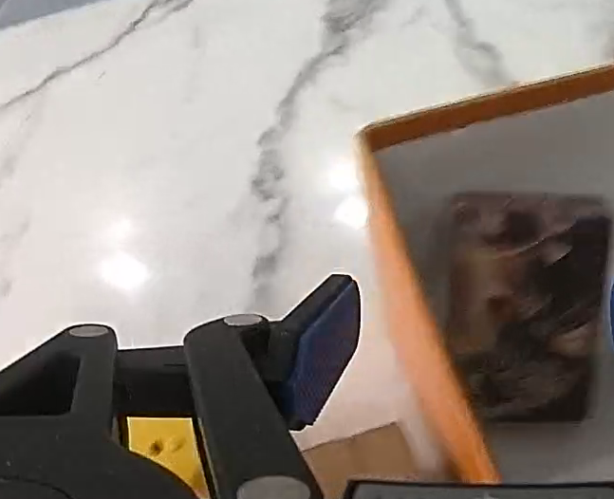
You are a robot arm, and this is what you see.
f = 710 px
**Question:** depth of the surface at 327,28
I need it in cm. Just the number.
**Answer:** 42.5

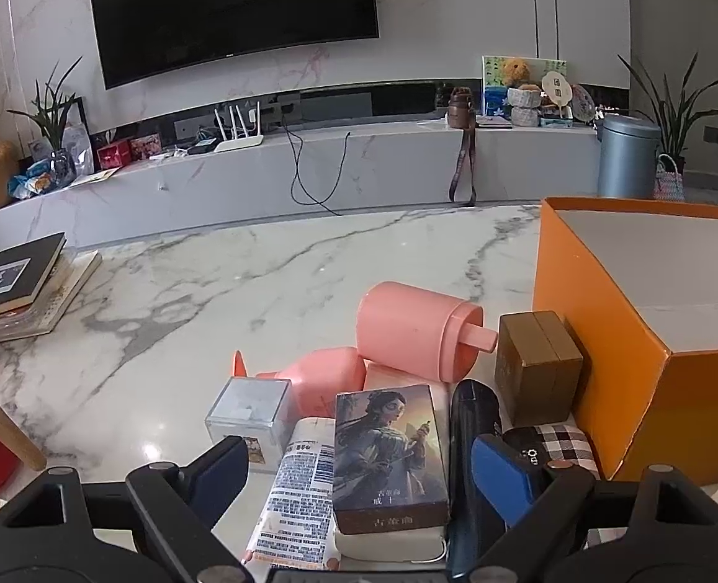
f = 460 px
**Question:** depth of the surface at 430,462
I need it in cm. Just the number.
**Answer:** 22.0

